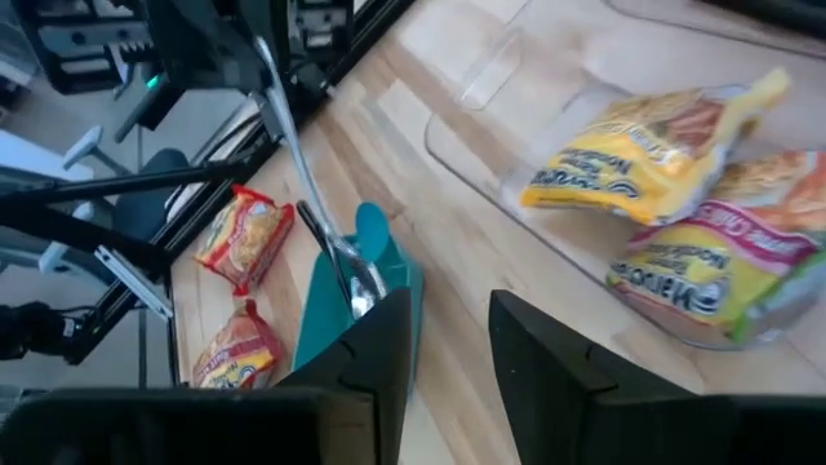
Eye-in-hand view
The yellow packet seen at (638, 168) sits 19.9 cm from the gripper's fingertips.
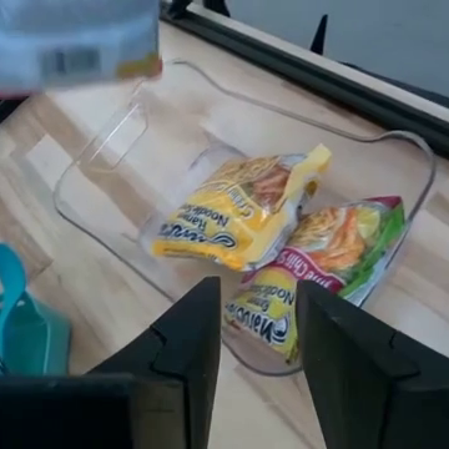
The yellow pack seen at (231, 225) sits 18.3 cm from the gripper's fingertips.
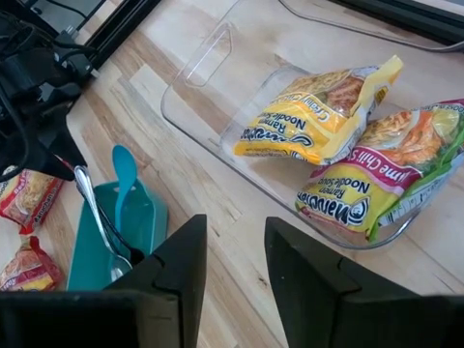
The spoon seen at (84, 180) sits 32.7 cm from the gripper's fingertips.
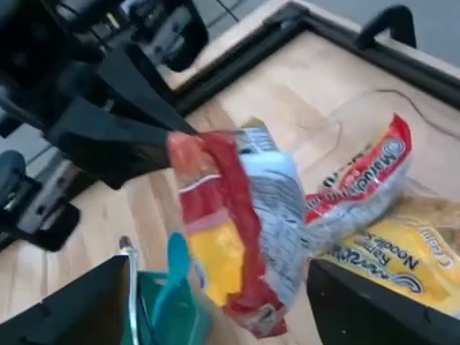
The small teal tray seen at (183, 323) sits 31.6 cm from the gripper's fingertips.
